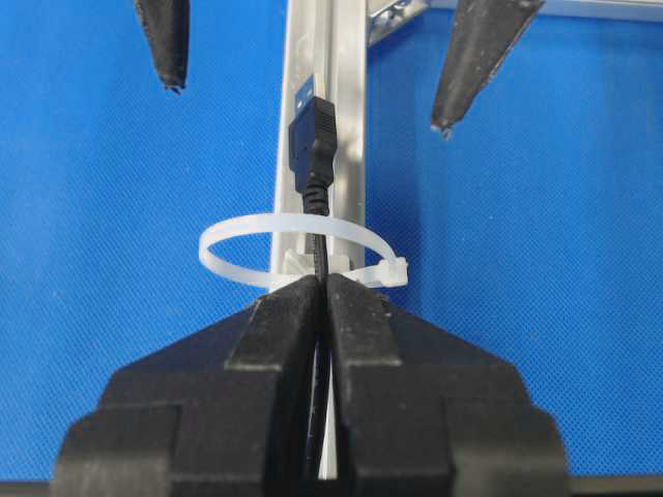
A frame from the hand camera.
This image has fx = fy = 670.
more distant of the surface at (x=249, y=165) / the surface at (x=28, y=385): surface at (x=249, y=165)
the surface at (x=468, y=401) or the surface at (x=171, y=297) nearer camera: surface at (x=468, y=401)
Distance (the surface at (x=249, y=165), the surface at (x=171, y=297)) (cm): 6.0
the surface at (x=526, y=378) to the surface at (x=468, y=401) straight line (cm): 15.3
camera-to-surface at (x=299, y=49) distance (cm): 24.7
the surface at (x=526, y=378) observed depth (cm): 22.6
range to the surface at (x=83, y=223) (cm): 24.3
